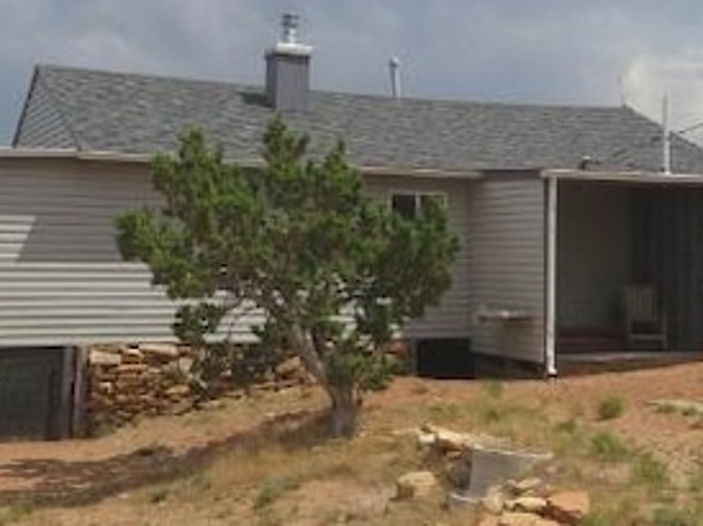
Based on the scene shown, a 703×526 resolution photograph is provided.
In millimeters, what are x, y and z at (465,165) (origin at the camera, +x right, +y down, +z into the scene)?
(1785, -1527, 20731)

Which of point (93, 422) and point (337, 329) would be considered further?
point (93, 422)

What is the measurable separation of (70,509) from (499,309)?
858 centimetres

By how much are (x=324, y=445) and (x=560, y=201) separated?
9290 millimetres

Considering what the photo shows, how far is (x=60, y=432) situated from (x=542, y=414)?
670 centimetres

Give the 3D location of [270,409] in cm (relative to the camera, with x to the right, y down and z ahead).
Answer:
(-102, 183, 1697)

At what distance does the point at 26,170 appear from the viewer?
56.5ft

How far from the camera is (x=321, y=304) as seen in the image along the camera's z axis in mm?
13728

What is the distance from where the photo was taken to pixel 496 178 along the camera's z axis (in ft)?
64.9

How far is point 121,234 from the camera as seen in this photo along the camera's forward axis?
13.3 meters

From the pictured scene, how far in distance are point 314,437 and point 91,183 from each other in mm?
5456

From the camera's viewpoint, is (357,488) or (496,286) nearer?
(357,488)

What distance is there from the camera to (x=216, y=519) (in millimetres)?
11411

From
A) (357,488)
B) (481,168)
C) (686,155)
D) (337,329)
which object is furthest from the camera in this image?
(686,155)

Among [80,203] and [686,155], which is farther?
[686,155]

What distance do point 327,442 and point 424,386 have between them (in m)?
4.31

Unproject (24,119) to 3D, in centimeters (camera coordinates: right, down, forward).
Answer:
(-543, -239, 2199)

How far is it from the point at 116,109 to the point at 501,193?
231 inches

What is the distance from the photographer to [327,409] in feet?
51.3

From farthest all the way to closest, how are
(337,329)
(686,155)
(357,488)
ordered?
(686,155), (337,329), (357,488)

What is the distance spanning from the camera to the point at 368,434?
45.0 feet

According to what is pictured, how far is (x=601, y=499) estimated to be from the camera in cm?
964

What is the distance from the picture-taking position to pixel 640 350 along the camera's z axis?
2071 centimetres
